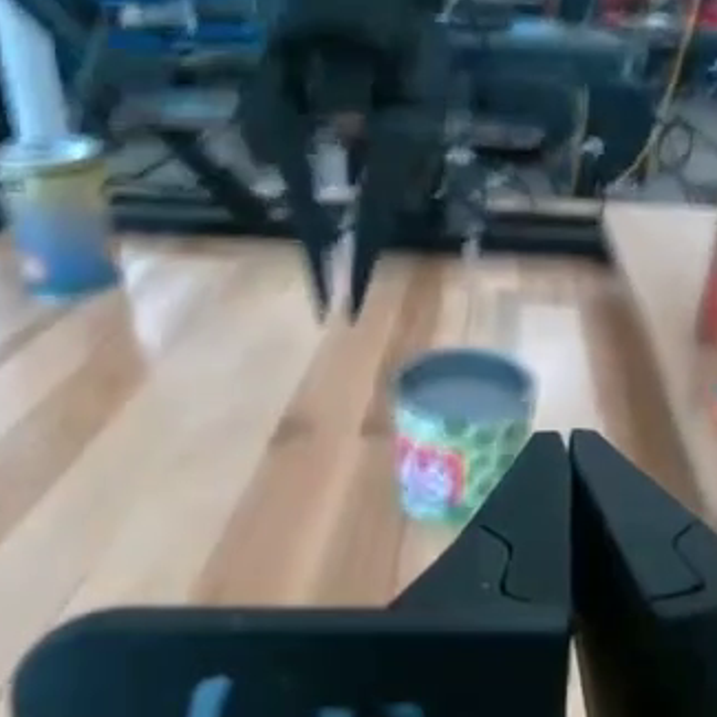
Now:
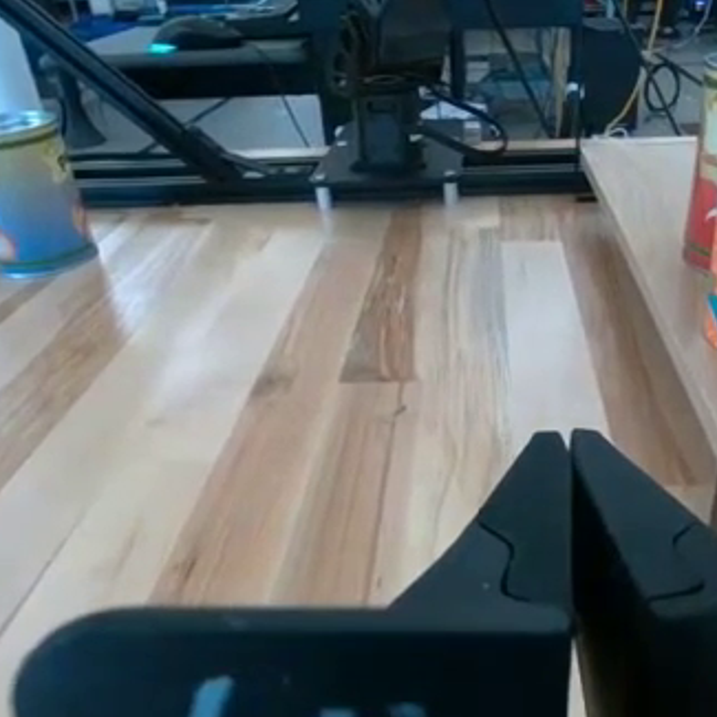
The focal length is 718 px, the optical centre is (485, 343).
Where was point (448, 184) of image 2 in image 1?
[470, 240]
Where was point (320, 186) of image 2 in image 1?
[347, 232]
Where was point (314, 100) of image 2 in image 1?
[339, 140]
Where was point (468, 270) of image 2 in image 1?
[484, 328]
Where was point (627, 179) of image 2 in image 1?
[645, 250]
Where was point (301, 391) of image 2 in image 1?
[320, 441]
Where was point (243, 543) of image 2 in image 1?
[259, 592]
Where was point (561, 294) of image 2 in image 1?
[573, 361]
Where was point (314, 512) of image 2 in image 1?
[328, 566]
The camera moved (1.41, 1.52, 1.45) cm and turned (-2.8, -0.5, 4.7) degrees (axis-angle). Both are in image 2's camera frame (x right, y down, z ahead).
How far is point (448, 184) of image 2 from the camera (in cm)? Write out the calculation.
Same point in image 1: (470, 240)
Lens distortion: small
Corrected for the turn = (470, 240) rotated by (2.8, 0.5, -4.7) degrees = (466, 205)
Parallax in y = 205 - 184 = 21 px
Pixels from centre = 205 - 343 = -138 px
Depth = (focal length * move down - pixels from centre * move ahead) / parallax = (718 * 1.52 - (-138) * 1.45) / 21 = (1091.36 - (-200.1)) / 21 = 1291.46 / 21 = 61.5 cm
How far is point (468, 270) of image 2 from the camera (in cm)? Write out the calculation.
Same point in image 1: (484, 328)
Lens distortion: small
Corrected for the turn = (484, 328) rotated by (2.8, 0.5, -4.7) degrees = (488, 293)
Parallax in y = 293 - 270 = 23 px
Pixels from centre = 293 - 343 = -50 px
Depth = (focal length * move down - pixels from centre * move ahead) / parallax = (718 * 1.52 - (-50) * 1.45) / 23 = (1091.36 - (-72.5)) / 23 = 1163.86 / 23 = 50.6 cm
